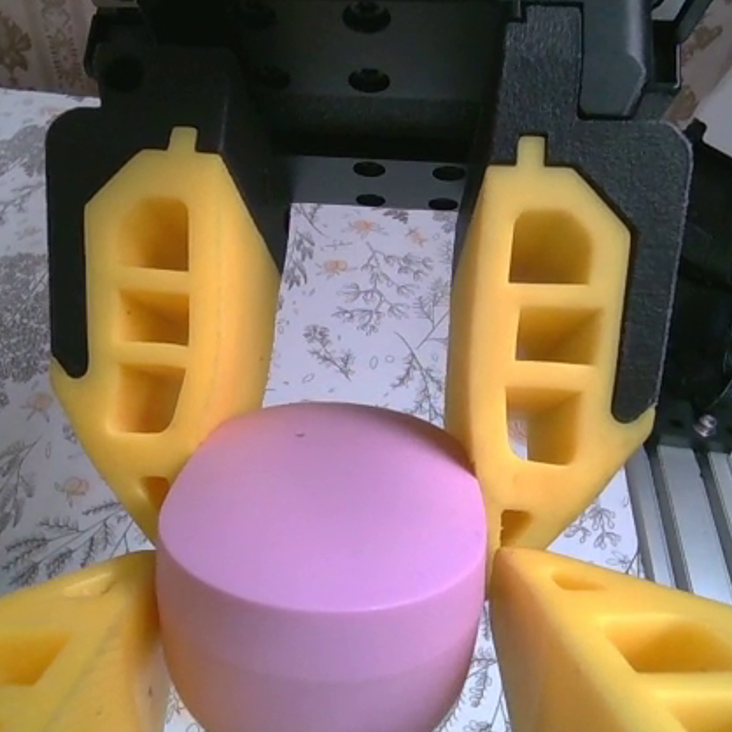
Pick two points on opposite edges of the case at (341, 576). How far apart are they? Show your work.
Actual size ≈ 3.6 cm
Edge pixels: (156, 576), (484, 576)
Apparent size = 484 - 156 = 328 px
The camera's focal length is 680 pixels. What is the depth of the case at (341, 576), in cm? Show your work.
Distance from the camera = focal length * actual size / apparent size = 680 * 3.6 / 328 = 7.5 cm
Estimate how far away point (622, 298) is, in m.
0.089
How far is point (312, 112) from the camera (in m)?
0.122
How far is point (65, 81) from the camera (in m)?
0.768
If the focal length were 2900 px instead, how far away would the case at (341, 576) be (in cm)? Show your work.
Distance from the camera = focal length * actual size / apparent size = 2900 * 3.6 / 328 = 31.8 cm
